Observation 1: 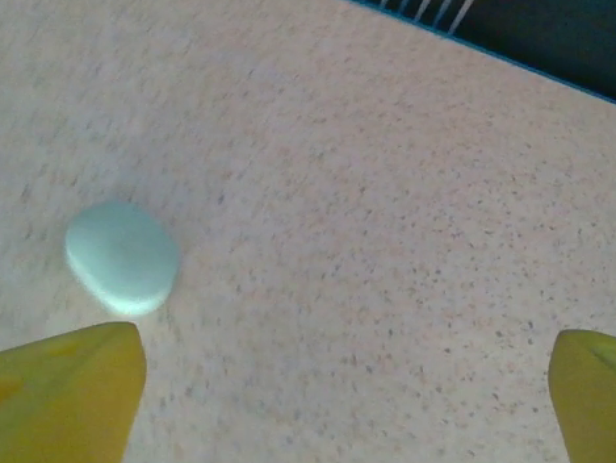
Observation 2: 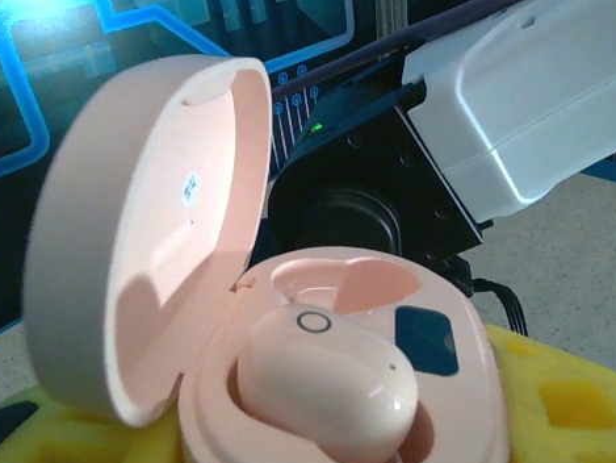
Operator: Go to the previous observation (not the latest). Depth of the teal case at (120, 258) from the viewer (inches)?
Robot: It's 9.6 inches away.
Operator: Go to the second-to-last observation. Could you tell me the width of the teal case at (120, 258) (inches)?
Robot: 2.4 inches or so.
